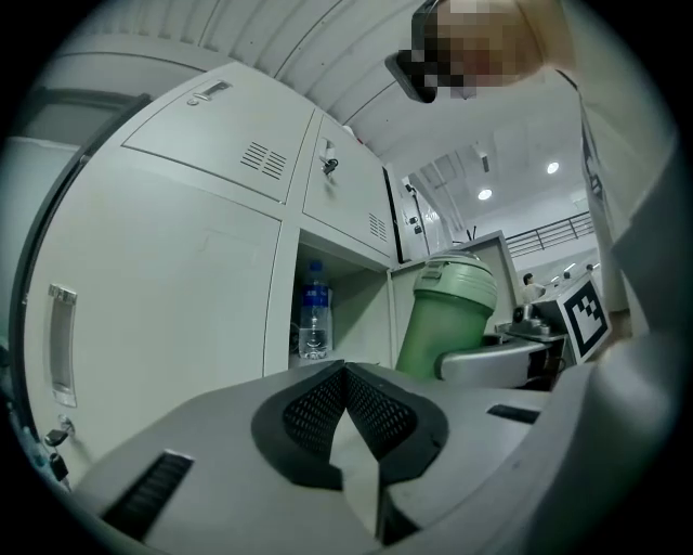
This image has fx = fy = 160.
The distance between the lens and pixel (x=374, y=221) is 39 centimetres.
Checking pixel (x=255, y=262) against the green shaker bottle near (x=444, y=314), the one with less depth is the green shaker bottle near (x=444, y=314).
The z-distance from the camera to pixel (x=480, y=204) is 418 centimetres.
From where the picture was taken, pixel (x=279, y=196) is about 22 centimetres away.
Going straight from pixel (x=263, y=365) to the green shaker bottle near (x=444, y=314) covers 19 centimetres.
Pixel (x=263, y=365) appears at a camera distance of 16 centimetres.
